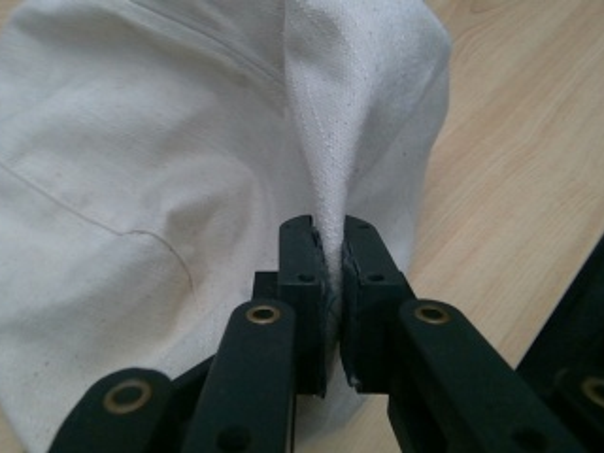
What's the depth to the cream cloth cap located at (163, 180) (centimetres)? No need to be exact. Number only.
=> 19
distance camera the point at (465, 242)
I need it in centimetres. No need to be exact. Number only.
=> 20
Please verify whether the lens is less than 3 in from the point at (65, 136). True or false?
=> false
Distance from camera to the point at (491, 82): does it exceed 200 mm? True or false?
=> true
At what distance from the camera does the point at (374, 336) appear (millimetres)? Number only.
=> 81
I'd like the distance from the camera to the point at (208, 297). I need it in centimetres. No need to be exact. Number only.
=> 17
